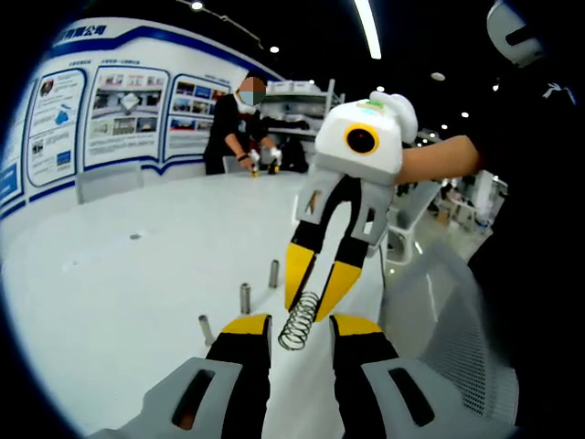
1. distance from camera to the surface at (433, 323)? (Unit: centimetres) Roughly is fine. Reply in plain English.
The depth of the surface at (433, 323) is 22 centimetres.
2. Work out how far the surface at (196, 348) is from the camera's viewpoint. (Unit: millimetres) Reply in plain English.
The distance from the camera to the surface at (196, 348) is 196 millimetres.
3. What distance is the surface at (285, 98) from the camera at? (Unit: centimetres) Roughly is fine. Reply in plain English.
The surface at (285, 98) lies at roughly 244 centimetres from the camera.
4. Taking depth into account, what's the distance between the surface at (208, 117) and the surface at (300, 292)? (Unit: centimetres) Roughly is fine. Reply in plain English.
The distance of the surface at (208, 117) from the surface at (300, 292) is about 274 centimetres.
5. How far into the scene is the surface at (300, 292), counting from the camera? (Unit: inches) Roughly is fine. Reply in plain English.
The depth of the surface at (300, 292) is 5 inches.
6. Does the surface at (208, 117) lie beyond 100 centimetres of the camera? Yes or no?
yes
